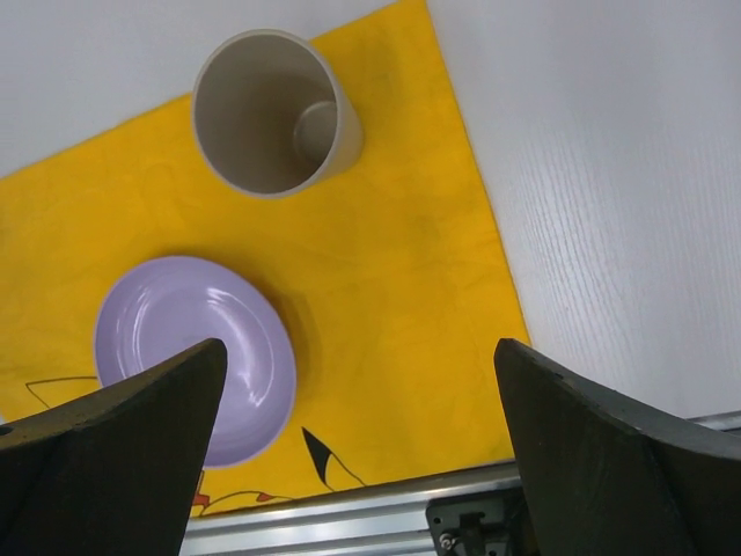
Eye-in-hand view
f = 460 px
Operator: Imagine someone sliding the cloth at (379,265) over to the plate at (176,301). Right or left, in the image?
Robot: left
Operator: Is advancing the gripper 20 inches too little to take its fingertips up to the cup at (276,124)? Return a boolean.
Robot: false
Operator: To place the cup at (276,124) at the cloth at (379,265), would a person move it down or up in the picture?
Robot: down
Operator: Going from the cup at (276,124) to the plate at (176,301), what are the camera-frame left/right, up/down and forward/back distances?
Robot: left by 4.2 inches, then down by 5.3 inches, then forward by 3.0 inches
